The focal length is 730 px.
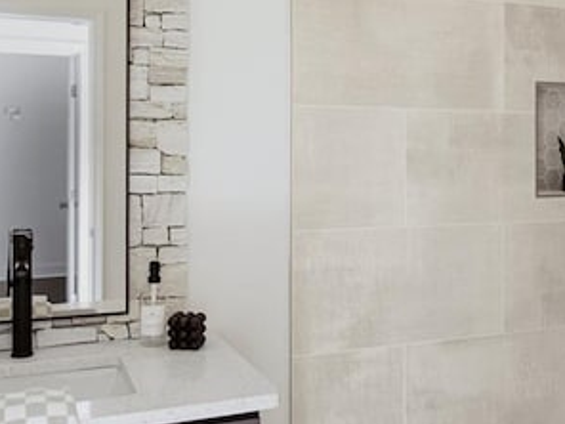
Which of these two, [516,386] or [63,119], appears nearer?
[63,119]

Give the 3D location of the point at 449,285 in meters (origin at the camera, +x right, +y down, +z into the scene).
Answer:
(0.49, 0.21, 2.15)

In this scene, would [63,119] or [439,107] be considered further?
[439,107]

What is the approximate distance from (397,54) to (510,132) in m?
0.45

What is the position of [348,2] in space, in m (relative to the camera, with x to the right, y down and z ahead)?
(0.18, -0.58, 1.99)

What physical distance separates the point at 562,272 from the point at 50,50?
1646 mm

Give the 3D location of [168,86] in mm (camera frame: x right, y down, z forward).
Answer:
(-289, -320, 1837)

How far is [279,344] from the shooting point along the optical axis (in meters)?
1.98

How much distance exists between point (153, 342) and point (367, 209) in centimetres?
69

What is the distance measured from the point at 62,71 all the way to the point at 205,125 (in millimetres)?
378

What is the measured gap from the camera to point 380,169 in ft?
6.71

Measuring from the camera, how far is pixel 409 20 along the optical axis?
205cm

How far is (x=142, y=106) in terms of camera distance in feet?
5.96

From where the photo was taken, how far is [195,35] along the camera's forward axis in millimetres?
1864

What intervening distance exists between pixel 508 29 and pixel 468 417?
1.17m

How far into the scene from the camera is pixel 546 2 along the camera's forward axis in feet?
7.27

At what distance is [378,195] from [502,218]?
430mm

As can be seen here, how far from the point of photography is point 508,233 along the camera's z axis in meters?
2.21

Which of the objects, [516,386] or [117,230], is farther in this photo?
[516,386]

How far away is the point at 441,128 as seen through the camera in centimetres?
211

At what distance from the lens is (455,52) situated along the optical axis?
2.11 metres
